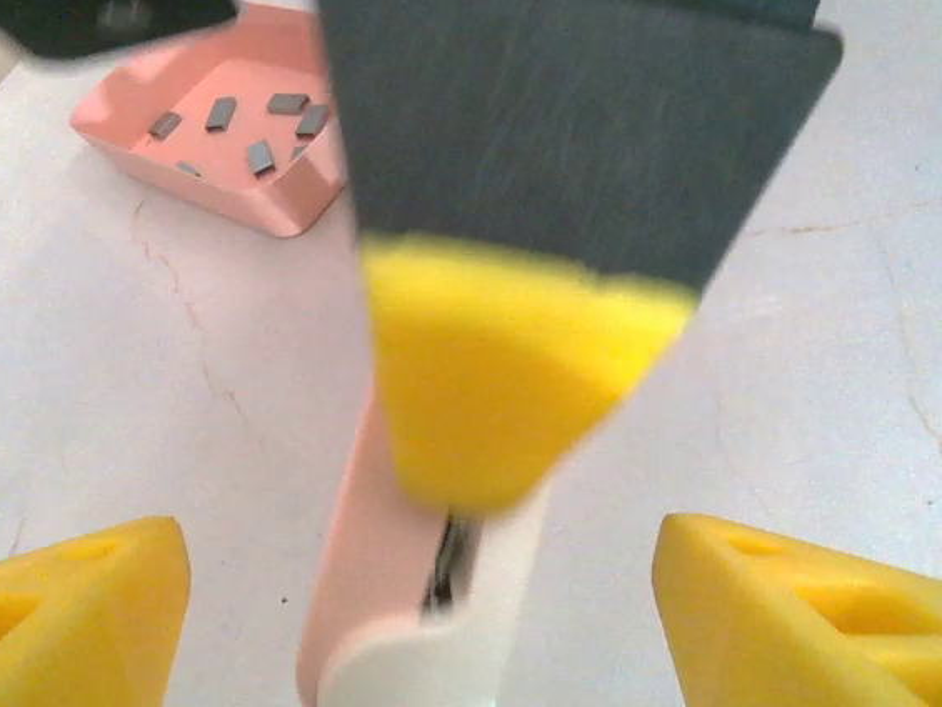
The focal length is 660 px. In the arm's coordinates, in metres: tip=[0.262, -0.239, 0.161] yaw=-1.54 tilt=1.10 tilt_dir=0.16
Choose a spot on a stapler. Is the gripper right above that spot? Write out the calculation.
Stapler: pixel (409, 624)
Where the gripper would land: (420, 549)
Gap right in the picture ≈ -0.002 m
Gap up in the picture ≈ -0.009 m
Picture right, in the arm's axes = (cos(yaw), sin(yaw)) = (cos(-1.54), sin(-1.54)) = (0.031, -1.000)
Picture up, in the arm's axes = (-sin(yaw), cos(yaw)) = (1.000, 0.031)
Move = gap right × picture right + gap up × picture up = -0.002 × (0.031, -1.000) + (-0.009) × (1.000, 0.031) = (-0.009, 0.002) m
Goal = tip + move = (0.262, -0.239) + (-0.009, 0.002) = (0.253, -0.237) m
Distance to move = √((-0.009)² + 0.002²) = 0.009 m
Lined up (within 0.02 m)? 0.009 < 0.02, so yes
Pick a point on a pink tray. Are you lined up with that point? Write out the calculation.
Pink tray: pixel (269, 200)
Where the gripper would land: (420, 549)
Gap right in the picture ≈ -0.101 m
Gap up in the picture ≈ 0.202 m
Picture right, in the arm's axes = (cos(yaw), sin(yaw)) = (cos(-1.54), sin(-1.54)) = (0.031, -1.000)
Picture up, in the arm's axes = (-sin(yaw), cos(yaw)) = (1.000, 0.031)
Move = gap right × picture right + gap up × picture up = -0.101 × (0.031, -1.000) + 0.202 × (1.000, 0.031) = (0.199, 0.107) m
Goal = tip + move = (0.262, -0.239) + (0.199, 0.107) = (0.461, -0.132) m
Distance to move = √(0.199² + 0.107²) = 0.226 m
Lined up (within 0.02 m)? 0.226 ≥ 0.02, so no
